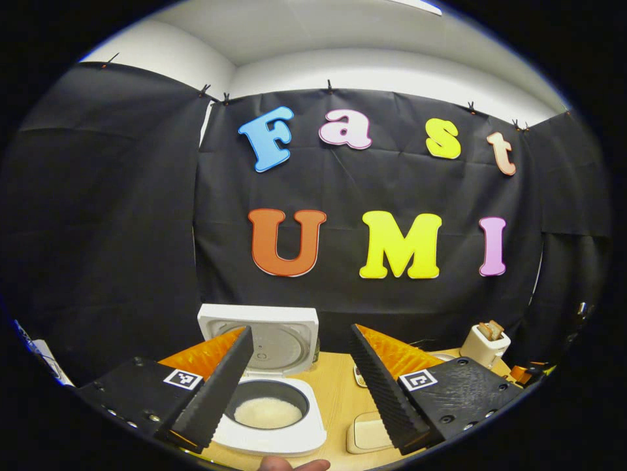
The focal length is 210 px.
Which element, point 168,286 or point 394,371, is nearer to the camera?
point 394,371

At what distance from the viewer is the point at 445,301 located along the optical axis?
2.357 ft

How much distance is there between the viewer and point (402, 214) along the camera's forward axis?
2.504 feet

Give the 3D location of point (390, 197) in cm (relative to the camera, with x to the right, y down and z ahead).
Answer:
(30.2, -16.8, 76.9)

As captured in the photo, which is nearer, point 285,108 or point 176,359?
point 176,359

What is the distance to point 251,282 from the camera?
0.818m

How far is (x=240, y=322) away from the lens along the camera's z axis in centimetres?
32.2

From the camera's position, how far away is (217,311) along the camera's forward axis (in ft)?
1.071

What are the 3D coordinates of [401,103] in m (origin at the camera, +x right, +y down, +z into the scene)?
(0.410, -0.692, 0.717)

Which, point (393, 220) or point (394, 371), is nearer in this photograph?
point (394, 371)

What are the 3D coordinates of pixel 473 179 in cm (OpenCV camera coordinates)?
(69.6, -27.8, 67.9)

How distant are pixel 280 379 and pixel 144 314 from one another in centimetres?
58.8

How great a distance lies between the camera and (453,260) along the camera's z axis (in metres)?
0.722

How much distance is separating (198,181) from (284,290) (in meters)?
0.660

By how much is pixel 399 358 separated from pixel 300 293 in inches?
29.06

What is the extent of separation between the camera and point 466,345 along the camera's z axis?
0.527 metres

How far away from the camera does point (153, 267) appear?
607mm

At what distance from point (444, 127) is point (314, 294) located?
1.018 m

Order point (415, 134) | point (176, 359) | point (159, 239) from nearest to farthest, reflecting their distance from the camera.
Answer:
point (176, 359) → point (159, 239) → point (415, 134)

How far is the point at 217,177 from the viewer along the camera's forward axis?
823 millimetres

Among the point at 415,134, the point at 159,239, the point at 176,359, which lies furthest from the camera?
the point at 415,134

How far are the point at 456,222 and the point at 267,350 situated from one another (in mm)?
846

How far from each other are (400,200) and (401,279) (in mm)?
352
